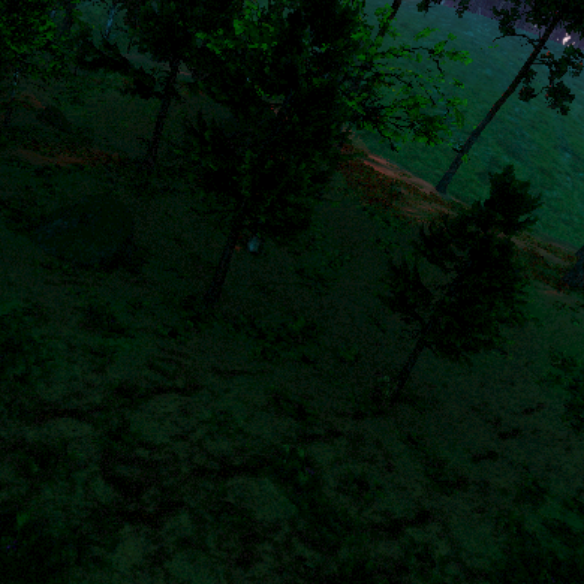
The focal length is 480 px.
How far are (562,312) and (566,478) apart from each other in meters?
8.56

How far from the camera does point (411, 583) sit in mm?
7784

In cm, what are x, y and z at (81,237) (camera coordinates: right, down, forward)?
(-592, -154, 1279)

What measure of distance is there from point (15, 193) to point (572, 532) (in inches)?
669

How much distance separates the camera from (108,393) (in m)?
8.51

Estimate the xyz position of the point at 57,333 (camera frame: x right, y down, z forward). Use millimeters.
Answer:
(-4774, 823, 9401)

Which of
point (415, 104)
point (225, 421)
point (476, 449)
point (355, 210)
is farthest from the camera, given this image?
point (355, 210)

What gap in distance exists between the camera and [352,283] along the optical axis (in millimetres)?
20458

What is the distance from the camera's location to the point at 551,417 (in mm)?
15547

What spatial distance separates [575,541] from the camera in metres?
10.6

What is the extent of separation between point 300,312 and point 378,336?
300 cm

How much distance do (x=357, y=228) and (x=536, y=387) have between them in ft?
31.7

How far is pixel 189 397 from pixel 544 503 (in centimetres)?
812

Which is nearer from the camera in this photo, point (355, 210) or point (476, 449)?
point (476, 449)

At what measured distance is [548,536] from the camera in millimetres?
10531

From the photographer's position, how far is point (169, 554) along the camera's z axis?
638 centimetres

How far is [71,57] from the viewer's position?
769 inches

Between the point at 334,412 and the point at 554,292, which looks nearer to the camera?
the point at 334,412

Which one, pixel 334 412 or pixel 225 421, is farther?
pixel 334 412

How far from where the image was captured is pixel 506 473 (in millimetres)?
12151

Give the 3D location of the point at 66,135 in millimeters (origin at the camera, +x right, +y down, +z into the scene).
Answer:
(-12056, -8341, 23760)

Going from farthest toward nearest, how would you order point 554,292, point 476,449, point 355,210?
point 355,210, point 554,292, point 476,449

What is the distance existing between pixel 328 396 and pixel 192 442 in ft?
13.8
